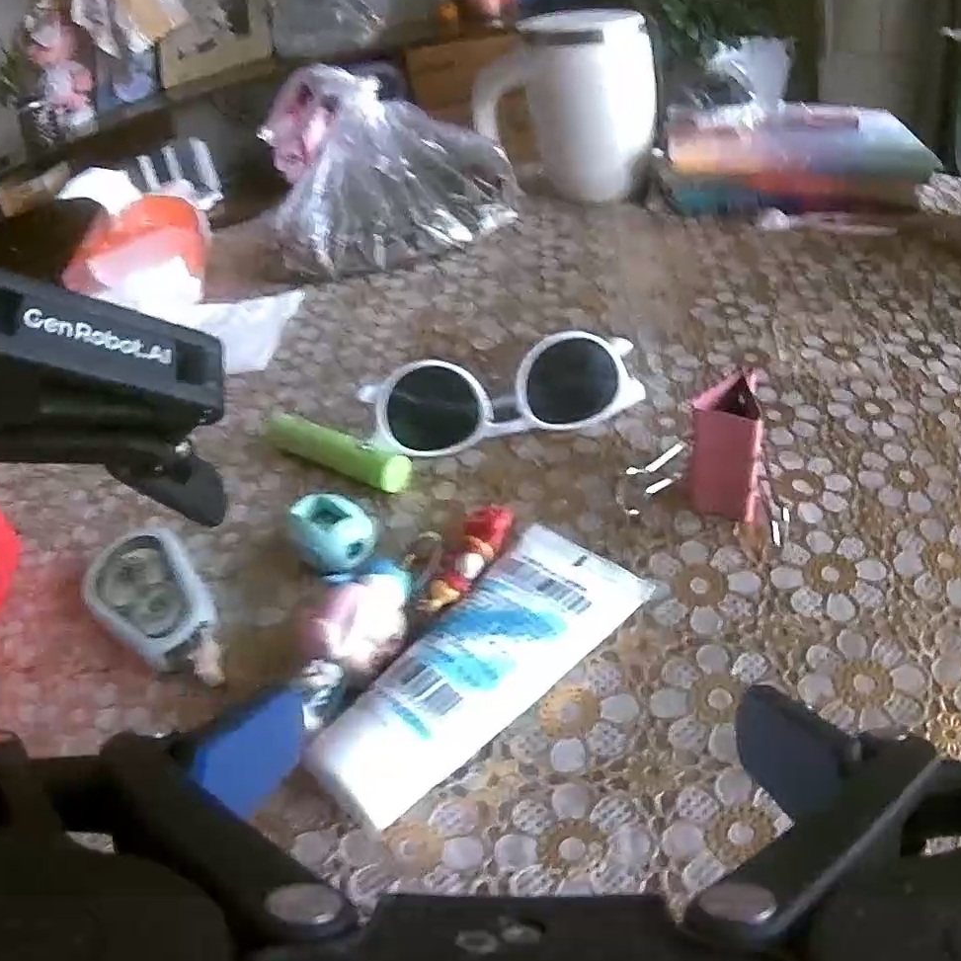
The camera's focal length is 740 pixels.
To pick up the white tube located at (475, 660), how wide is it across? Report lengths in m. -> ~0.038 m
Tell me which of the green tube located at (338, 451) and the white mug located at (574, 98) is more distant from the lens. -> the white mug
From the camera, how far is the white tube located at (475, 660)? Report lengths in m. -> ~0.216 m
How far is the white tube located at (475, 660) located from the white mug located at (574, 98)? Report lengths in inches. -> ~15.6 in
